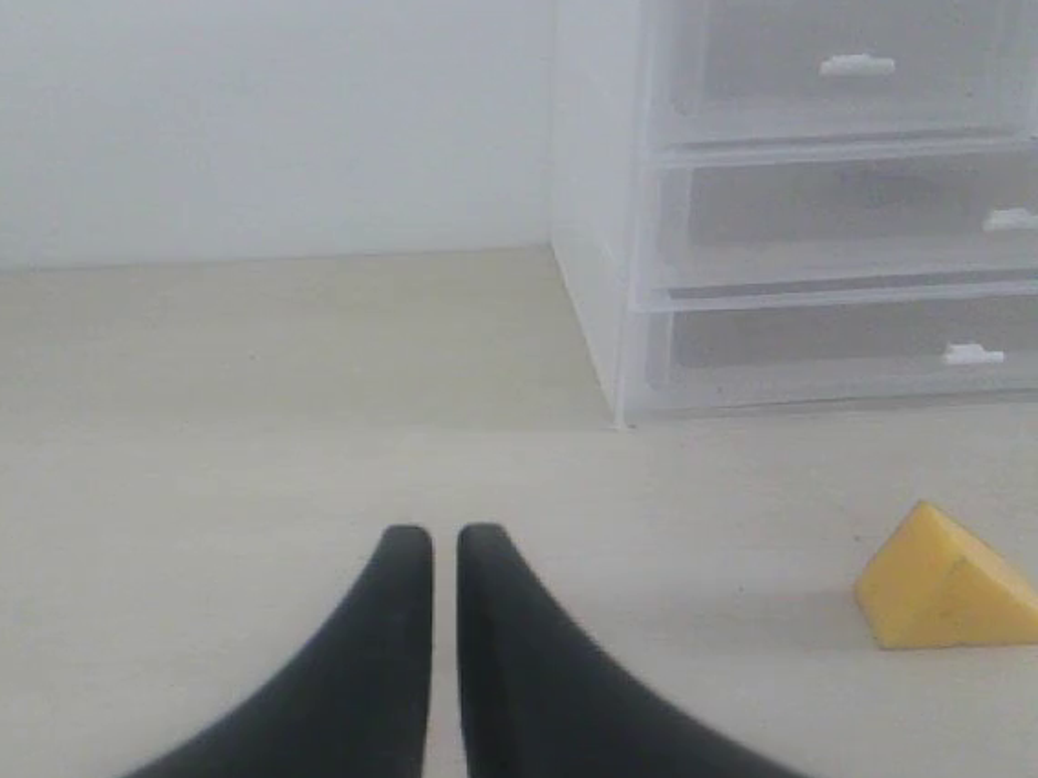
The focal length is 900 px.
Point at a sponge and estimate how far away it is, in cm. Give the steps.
Location: (947, 583)
Endpoints: (915, 648), (994, 552)
Apparent size = sqrt((994 - 915)^2 + (648 - 552)^2) = 124 px
Physical size ≈ 4.6 cm
Depth = focal length * physical size / apparent size = 900 * 4.6 / 124 = 33.4 cm
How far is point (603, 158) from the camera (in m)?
0.473
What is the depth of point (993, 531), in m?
0.402
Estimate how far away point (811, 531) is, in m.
0.405
